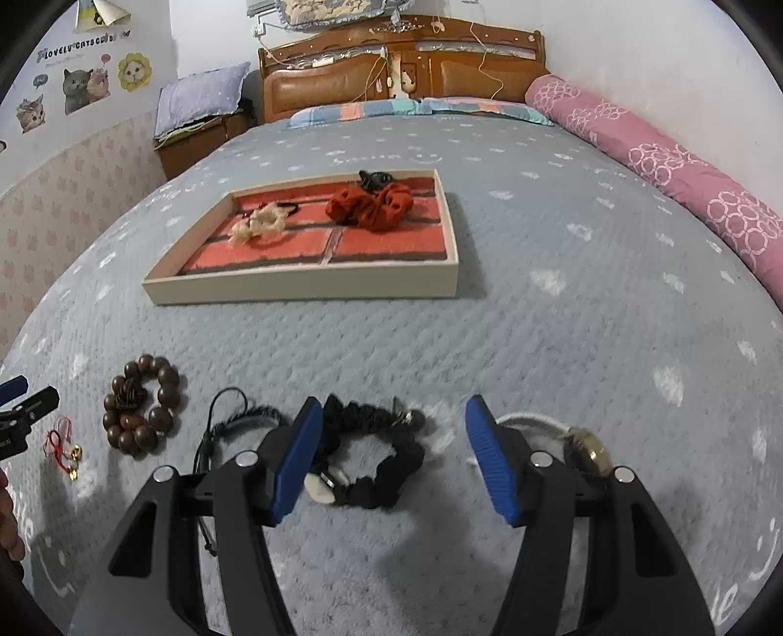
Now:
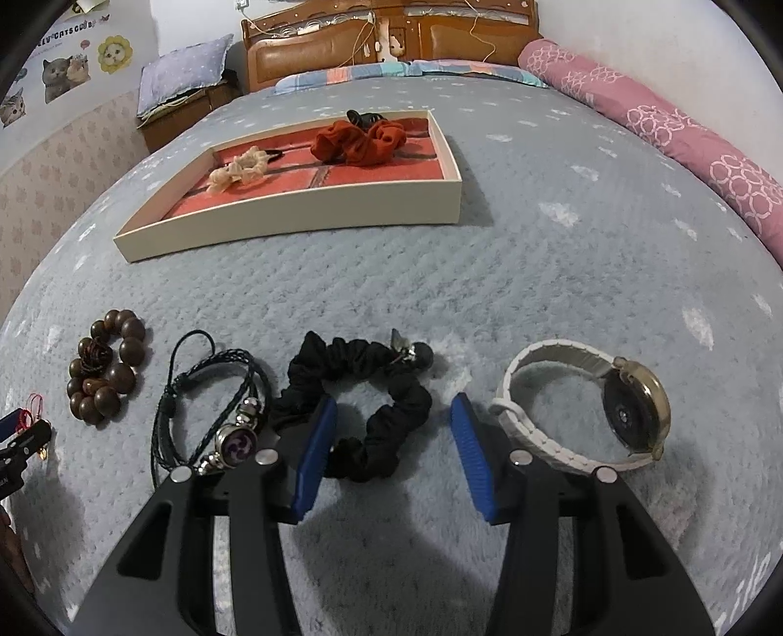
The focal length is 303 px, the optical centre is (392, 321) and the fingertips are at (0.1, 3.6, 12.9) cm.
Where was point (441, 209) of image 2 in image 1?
[439, 286]
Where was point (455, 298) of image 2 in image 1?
[447, 370]
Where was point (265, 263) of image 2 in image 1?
[287, 328]
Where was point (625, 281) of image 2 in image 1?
[602, 347]
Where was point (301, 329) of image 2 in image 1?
[320, 392]
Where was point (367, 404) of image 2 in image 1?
[373, 454]
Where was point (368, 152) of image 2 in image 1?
[378, 218]
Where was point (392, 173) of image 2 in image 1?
[399, 240]
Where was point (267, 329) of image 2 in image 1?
[291, 390]
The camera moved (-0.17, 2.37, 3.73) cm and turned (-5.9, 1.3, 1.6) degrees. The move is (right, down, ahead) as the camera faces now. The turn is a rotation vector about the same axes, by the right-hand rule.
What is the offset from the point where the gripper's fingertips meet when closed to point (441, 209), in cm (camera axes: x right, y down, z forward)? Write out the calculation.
Same point in image 1: (439, 286)
Lens distortion: too large to triangulate
Depth by eye ~ 19.4 cm
Right of the camera ~ 3.3 cm
Down from the camera ~ -7.6 cm
Offset = (right, down, depth) - fingertips = (3.3, -7.6, 19.4) - (0.1, 3.6, 12.9) = (3.2, -11.2, 6.5) cm
If I closed now, would that point be between the fingertips? no
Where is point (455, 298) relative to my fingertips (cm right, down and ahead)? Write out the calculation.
Same point in image 1: (447, 370)
Lens distortion: small
Corrected for the turn = (447, 370) rotated by (5.9, -1.3, -1.6) degrees = (440, 337)
Shift in y = 337 - 298 = 39 px
Pixels from centre = 337 - 321 = 16 px
Depth = (focal length * move down - pixels from centre * move ahead) / shift = (303 * 2.37 - 16 * 3.73) / 39 = (718.11 - 59.68) / 39 = 658.43 / 39 = 16.9 cm
Right of the camera = (x - centre x) * depth / focal length = (455 - 392) * 16.9 / 303 = 3.5 cm
Down from the camera = (y - centre y) * depth / focal length = (298 - 321) * 16.9 / 303 = -1.3 cm
Offset = (right, down, depth) - fingertips = (3.5, -1.3, 16.9) - (0.1, 3.6, 12.9) = (3.4, -4.9, 4.0) cm
If I closed now, would that point be between the fingertips? no
